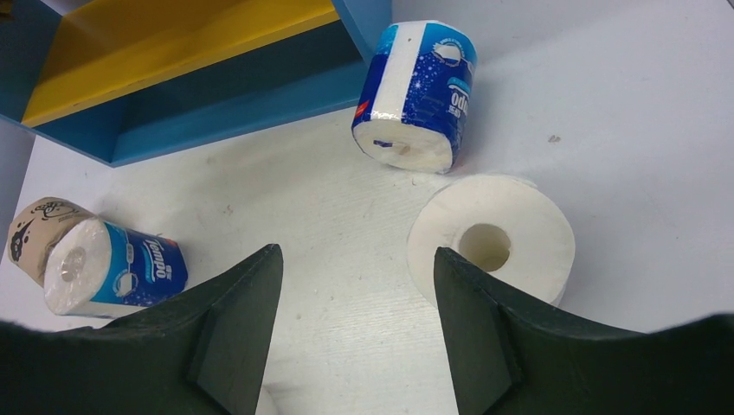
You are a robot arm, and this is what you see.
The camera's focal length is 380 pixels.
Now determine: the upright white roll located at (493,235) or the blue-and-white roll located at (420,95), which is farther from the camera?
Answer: The blue-and-white roll is further away.
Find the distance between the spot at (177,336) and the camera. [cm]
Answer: It's roughly 6.6 cm from the lens.
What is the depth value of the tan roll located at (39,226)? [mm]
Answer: It's 492 mm away.
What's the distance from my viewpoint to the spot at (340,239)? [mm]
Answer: The depth is 424 mm.
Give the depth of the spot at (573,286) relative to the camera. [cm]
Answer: I'd estimate 31.9 cm.
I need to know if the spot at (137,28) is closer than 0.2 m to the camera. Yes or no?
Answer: no
